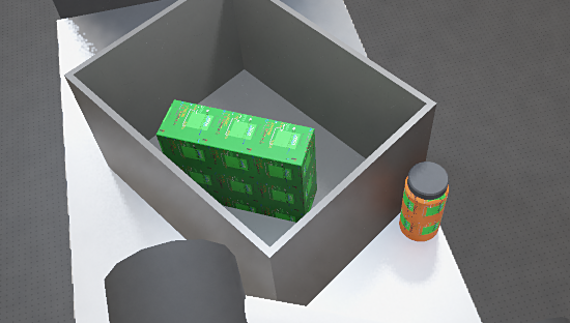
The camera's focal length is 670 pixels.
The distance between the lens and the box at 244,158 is 0.915 metres.
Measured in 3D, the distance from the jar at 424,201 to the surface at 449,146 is 1.015 metres.
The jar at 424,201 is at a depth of 0.897 metres.
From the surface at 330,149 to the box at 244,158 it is 0.220 metres.
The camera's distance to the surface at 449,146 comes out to 1.869 metres.
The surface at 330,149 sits 1.093 metres from the camera.
